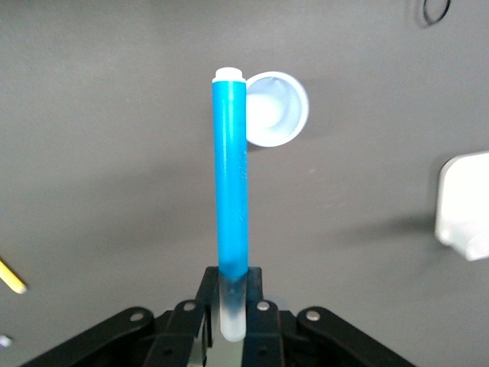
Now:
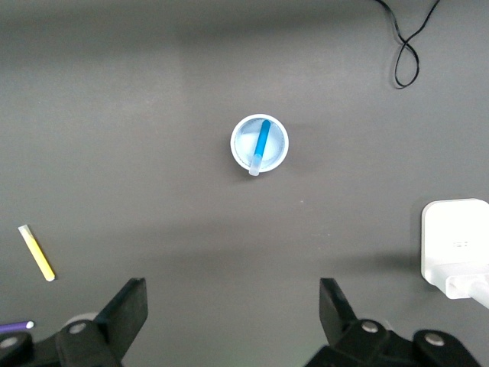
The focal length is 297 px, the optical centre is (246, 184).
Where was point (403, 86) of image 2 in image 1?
[432, 22]
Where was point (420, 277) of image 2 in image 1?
[434, 238]
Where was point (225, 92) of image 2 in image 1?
[212, 42]
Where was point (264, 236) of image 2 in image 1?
[271, 213]
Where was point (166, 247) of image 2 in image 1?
[157, 237]
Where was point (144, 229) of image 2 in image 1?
[127, 221]
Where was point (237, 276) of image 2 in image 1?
hidden
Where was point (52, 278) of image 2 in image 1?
[23, 290]
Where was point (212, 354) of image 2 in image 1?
[221, 338]
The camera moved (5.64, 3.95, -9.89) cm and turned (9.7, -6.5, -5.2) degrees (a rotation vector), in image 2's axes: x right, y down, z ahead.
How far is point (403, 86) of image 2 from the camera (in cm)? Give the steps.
In image 1: (432, 22)
Lens distortion: small
Without the rotation = (432, 22) rotated by (-9.7, 6.5, 5.2) degrees = (479, 91)
Shift in x = 479 - 403 = 76 px
Pixels from centre = 479 - 246 = 233 px
Depth = (focal length * move right - pixels from centre * move ahead) / shift = (297 * 5.64 - 233 * (-9.89)) / 76 = (1675.08 - (-2304.37)) / 76 = 3979.45 / 76 = 52.4 cm
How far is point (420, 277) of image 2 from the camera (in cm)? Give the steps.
In image 1: (434, 238)
Lens distortion: small
Without the rotation = (434, 238) rotated by (-9.7, 6.5, 5.2) degrees = (488, 321)
Shift in x = 488 - 420 = 68 px
Pixels from centre = 488 - 246 = 242 px
Depth = (focal length * move right - pixels from centre * move ahead) / shift = (297 * 5.64 - 242 * (-9.89)) / 68 = (1675.08 - (-2393.38)) / 68 = 4068.46 / 68 = 59.8 cm
